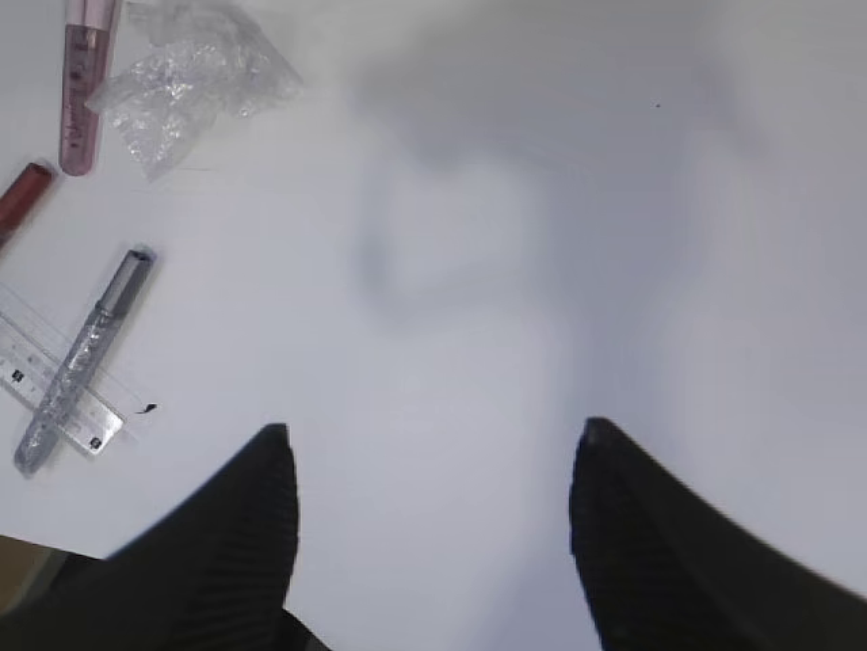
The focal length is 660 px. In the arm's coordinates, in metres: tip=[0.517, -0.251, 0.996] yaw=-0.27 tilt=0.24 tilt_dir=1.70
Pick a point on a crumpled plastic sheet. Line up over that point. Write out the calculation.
Crumpled plastic sheet: at (183, 75)
Going straight down, the gripper lands at: (461, 269)
Error right in the picture ≈ -0.133 m
Error up in the picture ≈ 0.089 m
Picture right, in the arm's axes = (cos(yaw), sin(yaw)) = (cos(-0.27), sin(-0.27)) = (0.964, -0.267)
Picture up, in the arm's axes = (-sin(yaw), cos(yaw)) = (0.267, 0.964)
Move = error right × picture right + error up × picture up = -0.133 × (0.964, -0.267) + 0.089 × (0.267, 0.964) = (-0.104, 0.121) m
Target = tip + move = (0.517, -0.251) + (-0.104, 0.121) = (0.413, -0.130) m
Distance to move = √((-0.104)² + 0.121²) = 0.160 m
Lined up already (within 0.02 m)? 0.160 ≥ 0.02, so no
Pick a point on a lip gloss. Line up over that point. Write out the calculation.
Lip gloss: at (86, 83)
Going straight down, the gripper lands at: (461, 269)
Error right in the picture ≈ -0.178 m
Error up in the picture ≈ 0.085 m
Picture right, in the arm's axes = (cos(yaw), sin(yaw)) = (cos(-0.27), sin(-0.27)) = (0.964, -0.267)
Picture up, in the arm's axes = (-sin(yaw), cos(yaw)) = (0.267, 0.964)
Move = error right × picture right + error up × picture up = -0.178 × (0.964, -0.267) + 0.085 × (0.267, 0.964) = (-0.149, 0.129) m
Target = tip + move = (0.517, -0.251) + (-0.149, 0.129) = (0.368, -0.122) m
Distance to move = √((-0.149)² + 0.129²) = 0.197 m
Lined up already (within 0.02 m)? 0.197 ≥ 0.02, so no
